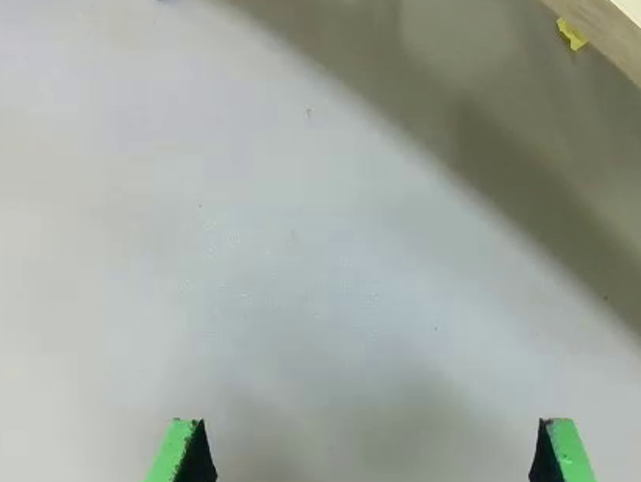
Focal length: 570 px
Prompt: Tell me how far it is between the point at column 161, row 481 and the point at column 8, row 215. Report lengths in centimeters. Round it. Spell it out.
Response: Nineteen centimetres.

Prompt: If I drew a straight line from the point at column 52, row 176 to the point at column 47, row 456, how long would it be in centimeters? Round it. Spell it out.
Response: Thirteen centimetres.

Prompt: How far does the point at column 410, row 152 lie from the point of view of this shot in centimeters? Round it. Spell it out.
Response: Twenty-six centimetres.

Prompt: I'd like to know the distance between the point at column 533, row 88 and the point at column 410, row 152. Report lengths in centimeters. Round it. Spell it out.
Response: Eight centimetres.

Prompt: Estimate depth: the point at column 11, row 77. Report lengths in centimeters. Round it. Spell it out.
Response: Twenty-five centimetres.

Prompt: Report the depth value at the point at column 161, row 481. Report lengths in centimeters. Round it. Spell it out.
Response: Eleven centimetres.

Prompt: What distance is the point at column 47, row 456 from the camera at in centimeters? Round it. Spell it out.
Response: Twenty-three centimetres.

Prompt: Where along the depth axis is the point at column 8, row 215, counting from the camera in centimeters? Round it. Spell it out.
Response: Twenty-four centimetres.

